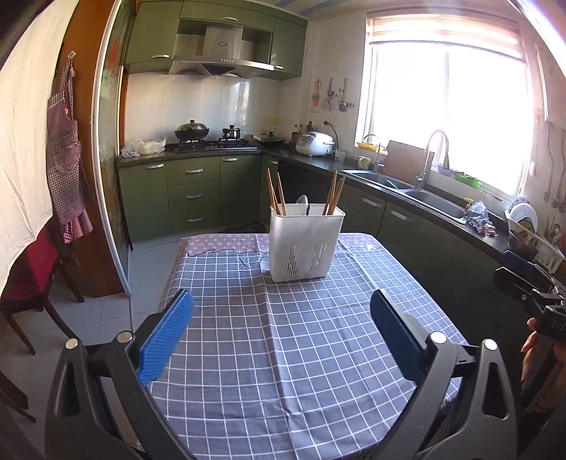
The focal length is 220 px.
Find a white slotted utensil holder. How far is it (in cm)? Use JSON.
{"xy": [306, 243], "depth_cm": 42.3}
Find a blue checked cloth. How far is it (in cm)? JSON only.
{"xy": [283, 354], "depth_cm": 30.1}
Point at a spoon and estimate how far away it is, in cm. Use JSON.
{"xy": [301, 203], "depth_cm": 44.3}
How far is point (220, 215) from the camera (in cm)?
195.8
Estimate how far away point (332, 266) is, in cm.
52.7
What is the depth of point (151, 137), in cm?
168.5
